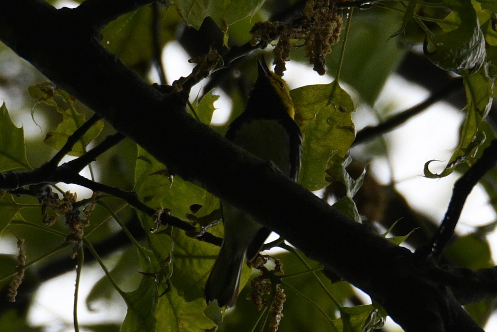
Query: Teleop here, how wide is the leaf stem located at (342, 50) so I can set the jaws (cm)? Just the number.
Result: 0.2
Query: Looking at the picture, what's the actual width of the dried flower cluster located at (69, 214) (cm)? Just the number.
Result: 2.1
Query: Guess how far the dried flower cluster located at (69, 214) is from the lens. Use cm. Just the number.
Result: 34.2
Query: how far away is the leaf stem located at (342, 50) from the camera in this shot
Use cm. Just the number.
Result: 35.8
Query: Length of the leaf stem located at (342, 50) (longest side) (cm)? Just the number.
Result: 3.9
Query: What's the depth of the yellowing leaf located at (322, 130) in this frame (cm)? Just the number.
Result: 36.5
